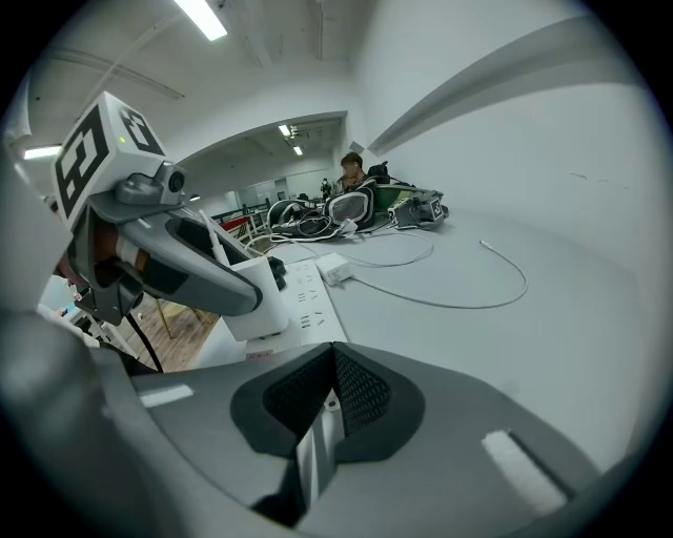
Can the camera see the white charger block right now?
Yep
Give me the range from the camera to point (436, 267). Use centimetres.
25.1 centimeters
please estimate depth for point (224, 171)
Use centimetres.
415.9 centimeters
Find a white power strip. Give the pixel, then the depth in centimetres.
(305, 301), 18.1 centimeters
